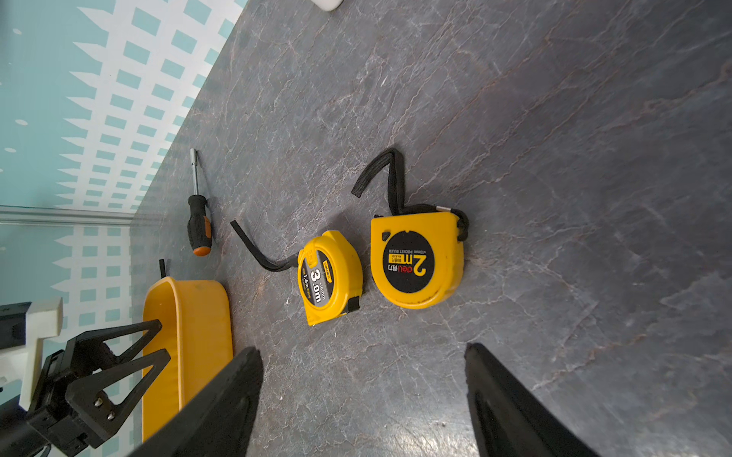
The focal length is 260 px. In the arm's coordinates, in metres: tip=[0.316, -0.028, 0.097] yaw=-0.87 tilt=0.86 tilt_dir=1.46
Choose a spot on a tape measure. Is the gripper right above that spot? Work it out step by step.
Tape measure: at (418, 258)
Spot straight below the gripper: (449, 320)
Gap right in the image ≈ -0.008 m
Gap up in the image ≈ 0.037 m
Image right, in the arm's axes = (cos(yaw), sin(yaw)) = (cos(-0.87), sin(-0.87)) = (0.645, -0.764)
Image up, in the arm's axes = (-sin(yaw), cos(yaw)) = (0.764, 0.645)
Move = gap right × image right + gap up × image up = -0.008 × (0.645, -0.764) + 0.037 × (0.764, 0.645) = (0.023, 0.030) m
New position = tip + move = (0.316, -0.028) + (0.023, 0.030) = (0.339, 0.002) m
Distance to move = √(0.023² + 0.030²) = 0.038 m
Lined up (within 0.02 m)? 0.038 ≥ 0.02, so no
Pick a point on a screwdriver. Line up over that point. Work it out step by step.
Screwdriver: at (199, 224)
Spot straight below the gripper: (449, 320)
Gap right in the image ≈ -0.369 m
Gap up in the image ≈ 0.079 m
Image right, in the arm's axes = (cos(yaw), sin(yaw)) = (cos(-0.87), sin(-0.87)) = (0.645, -0.764)
Image up, in the arm's axes = (-sin(yaw), cos(yaw)) = (0.764, 0.645)
Move = gap right × image right + gap up × image up = -0.369 × (0.645, -0.764) + 0.079 × (0.764, 0.645) = (-0.178, 0.333) m
New position = tip + move = (0.316, -0.028) + (-0.178, 0.333) = (0.138, 0.305) m
Distance to move = √((-0.178)² + 0.333²) = 0.378 m
Already lined up (within 0.02 m)? 0.378 ≥ 0.02, so no
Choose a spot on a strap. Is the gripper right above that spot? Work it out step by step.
Strap: at (250, 245)
Spot straight below the gripper: (449, 320)
Gap right in the image ≈ -0.246 m
Gap up in the image ≈ 0.048 m
Image right, in the arm's axes = (cos(yaw), sin(yaw)) = (cos(-0.87), sin(-0.87)) = (0.645, -0.764)
Image up, in the arm's axes = (-sin(yaw), cos(yaw)) = (0.764, 0.645)
Move = gap right × image right + gap up × image up = -0.246 × (0.645, -0.764) + 0.048 × (0.764, 0.645) = (-0.122, 0.219) m
New position = tip + move = (0.316, -0.028) + (-0.122, 0.219) = (0.194, 0.191) m
Distance to move = √((-0.122)² + 0.219²) = 0.251 m
Lined up (within 0.02 m)? 0.251 ≥ 0.02, so no
